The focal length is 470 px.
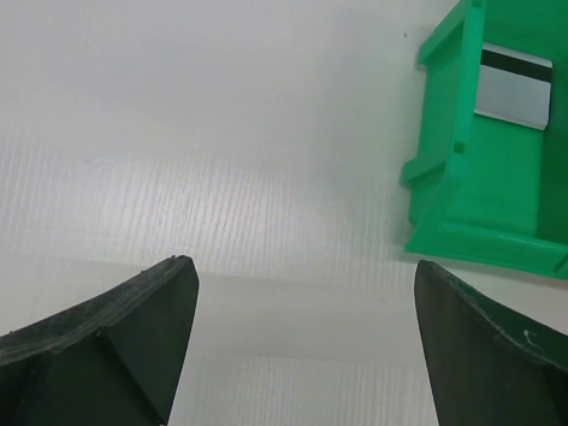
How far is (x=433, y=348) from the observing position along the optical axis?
118mm

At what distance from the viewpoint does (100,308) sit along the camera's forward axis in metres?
0.100

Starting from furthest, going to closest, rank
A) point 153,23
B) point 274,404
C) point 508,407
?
point 153,23 > point 274,404 > point 508,407

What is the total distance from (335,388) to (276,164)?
15.1 centimetres

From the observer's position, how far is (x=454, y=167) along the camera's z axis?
0.812ft

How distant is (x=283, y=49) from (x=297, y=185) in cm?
9.7

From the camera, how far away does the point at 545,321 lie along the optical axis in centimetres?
32.6

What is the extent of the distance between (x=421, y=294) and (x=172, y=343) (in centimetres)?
7.0

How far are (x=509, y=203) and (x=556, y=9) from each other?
13.2cm

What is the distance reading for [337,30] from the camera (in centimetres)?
33.7

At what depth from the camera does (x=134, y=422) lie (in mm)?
103

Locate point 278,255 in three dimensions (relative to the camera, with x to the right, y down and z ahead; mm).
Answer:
(-3, 28, 309)

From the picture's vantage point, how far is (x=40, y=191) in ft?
0.977

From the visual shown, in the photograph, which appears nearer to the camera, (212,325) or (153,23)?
(212,325)

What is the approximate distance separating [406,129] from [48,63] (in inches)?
9.49

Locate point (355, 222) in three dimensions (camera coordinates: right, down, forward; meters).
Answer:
(0.049, 0.006, 0.318)

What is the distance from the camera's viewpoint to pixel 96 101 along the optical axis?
0.309 metres

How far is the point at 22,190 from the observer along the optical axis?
11.68 inches

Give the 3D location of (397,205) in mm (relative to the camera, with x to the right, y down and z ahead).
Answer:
(79, -5, 324)

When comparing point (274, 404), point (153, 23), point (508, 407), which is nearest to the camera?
point (508, 407)

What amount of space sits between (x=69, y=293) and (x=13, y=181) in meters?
0.076

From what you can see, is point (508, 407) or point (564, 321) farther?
point (564, 321)

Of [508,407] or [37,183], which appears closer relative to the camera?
[508,407]
